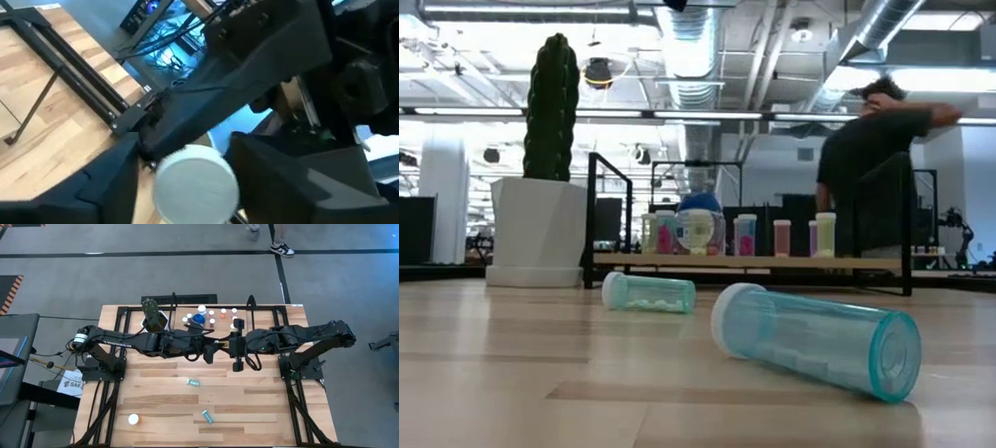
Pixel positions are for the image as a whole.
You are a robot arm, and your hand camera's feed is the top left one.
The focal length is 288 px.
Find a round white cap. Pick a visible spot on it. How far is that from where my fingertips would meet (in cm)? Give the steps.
Where the fingertips would meet: at (185, 145), depth ≈ 11.0 cm
Round white cap: at (195, 193), depth ≈ 8.6 cm
Forward = object depth − fingertip depth = 8.6 − 11.0 = -2.4 cm
Right of the fingertips ≈ 0.1 cm
Down from the fingertips ≈ 1.0 cm
Total distance = √(forward² + right² + down²) = √((-2.4)² + 0.1² + 1.0²) = 2.6 cm
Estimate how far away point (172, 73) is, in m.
2.367
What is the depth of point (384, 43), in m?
0.117
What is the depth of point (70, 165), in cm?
47.9
